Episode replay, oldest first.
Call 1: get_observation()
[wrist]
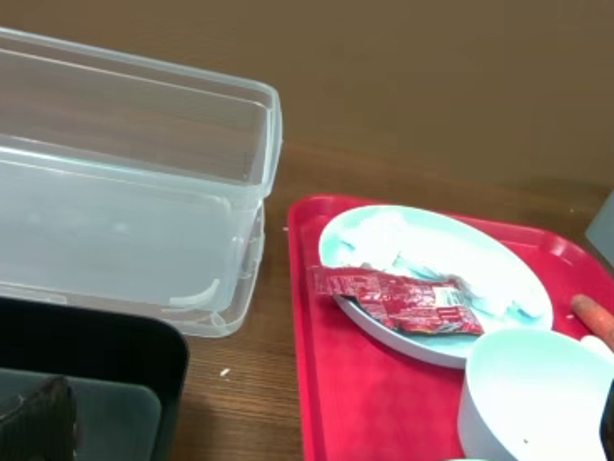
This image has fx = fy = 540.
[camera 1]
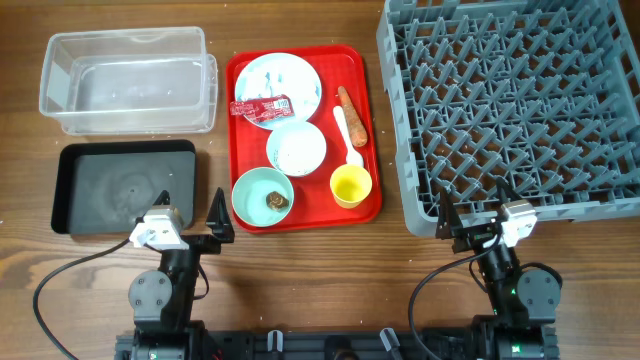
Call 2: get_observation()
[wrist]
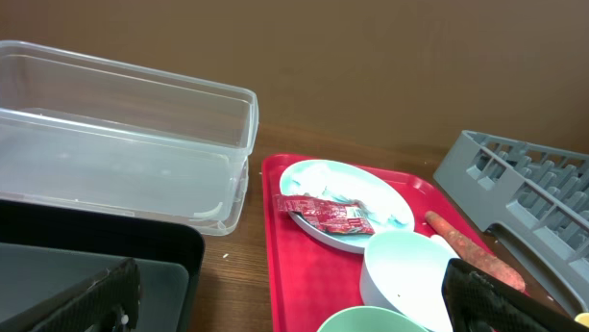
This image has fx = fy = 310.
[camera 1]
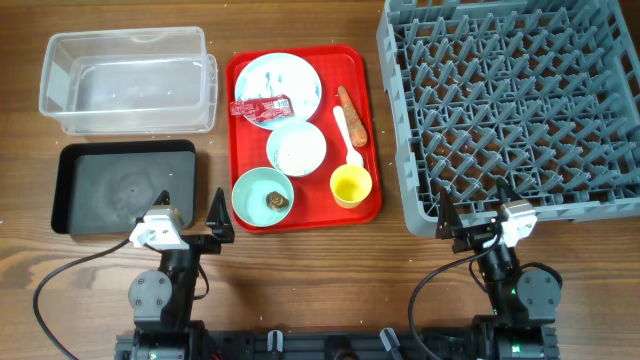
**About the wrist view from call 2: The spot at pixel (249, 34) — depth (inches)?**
21.0 in

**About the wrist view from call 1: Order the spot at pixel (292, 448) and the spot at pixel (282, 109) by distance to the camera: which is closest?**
the spot at pixel (292, 448)

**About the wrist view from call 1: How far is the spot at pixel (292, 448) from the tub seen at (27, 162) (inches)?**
7.7 in

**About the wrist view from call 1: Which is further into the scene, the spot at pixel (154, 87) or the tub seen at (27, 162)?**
the spot at pixel (154, 87)

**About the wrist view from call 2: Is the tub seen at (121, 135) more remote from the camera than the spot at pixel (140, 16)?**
no

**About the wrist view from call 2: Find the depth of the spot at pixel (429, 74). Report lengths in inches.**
23.3 in

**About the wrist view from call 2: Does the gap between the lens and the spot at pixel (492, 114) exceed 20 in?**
yes

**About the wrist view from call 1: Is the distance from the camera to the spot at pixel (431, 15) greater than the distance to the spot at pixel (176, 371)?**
yes

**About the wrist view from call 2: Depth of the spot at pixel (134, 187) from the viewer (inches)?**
11.9 in

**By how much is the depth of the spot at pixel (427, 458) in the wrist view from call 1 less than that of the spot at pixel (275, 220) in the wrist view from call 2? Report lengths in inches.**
3.1 in

